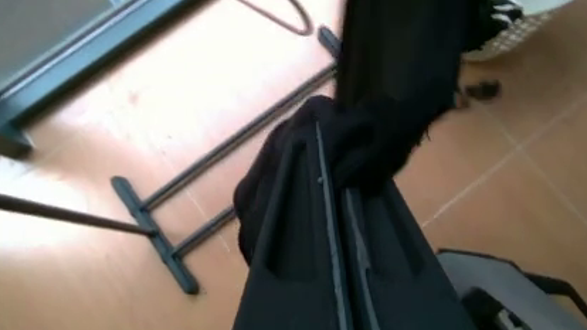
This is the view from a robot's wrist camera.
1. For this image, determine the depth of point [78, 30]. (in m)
about 1.338 metres
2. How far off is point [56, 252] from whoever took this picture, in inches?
about 50.6 inches
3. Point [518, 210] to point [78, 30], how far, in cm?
about 132.9 centimetres
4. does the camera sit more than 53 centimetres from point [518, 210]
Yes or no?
yes
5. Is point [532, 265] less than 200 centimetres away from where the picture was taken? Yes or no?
yes
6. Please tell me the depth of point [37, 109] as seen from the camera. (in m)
about 1.350 metres
